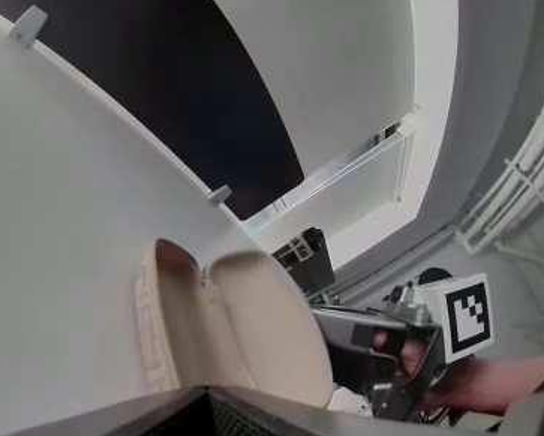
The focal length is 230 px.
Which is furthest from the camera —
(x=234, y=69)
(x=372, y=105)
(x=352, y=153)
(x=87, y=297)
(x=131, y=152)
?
(x=352, y=153)

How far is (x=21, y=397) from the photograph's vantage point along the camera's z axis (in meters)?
0.036

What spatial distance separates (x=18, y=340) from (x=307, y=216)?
4.475ft

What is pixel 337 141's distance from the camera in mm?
1011

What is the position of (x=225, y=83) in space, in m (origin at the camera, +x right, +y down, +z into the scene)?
(-0.076, -0.264, 0.423)

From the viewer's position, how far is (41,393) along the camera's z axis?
0.045 metres

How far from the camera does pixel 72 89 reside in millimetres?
252

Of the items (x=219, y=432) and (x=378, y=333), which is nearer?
(x=219, y=432)

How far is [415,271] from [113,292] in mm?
3498

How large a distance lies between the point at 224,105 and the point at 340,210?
1209 mm

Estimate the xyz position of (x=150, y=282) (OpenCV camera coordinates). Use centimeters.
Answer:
(-8.5, 4.3, 13.8)

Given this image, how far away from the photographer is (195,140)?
472mm

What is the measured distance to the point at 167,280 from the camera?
17.5cm

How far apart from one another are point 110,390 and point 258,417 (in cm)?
8.9

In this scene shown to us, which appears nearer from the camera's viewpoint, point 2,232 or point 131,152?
point 2,232

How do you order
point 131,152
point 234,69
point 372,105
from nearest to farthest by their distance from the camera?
point 131,152 < point 234,69 < point 372,105

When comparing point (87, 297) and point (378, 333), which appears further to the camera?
point (378, 333)

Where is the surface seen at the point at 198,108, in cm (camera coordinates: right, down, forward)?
(-13.3, -22.2, 43.0)

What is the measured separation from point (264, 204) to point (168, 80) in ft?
1.450

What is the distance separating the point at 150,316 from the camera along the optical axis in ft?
0.401

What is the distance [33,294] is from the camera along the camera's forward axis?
2.83 inches

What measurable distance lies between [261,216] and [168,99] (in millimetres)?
862

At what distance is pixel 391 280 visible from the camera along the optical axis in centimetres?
286.9
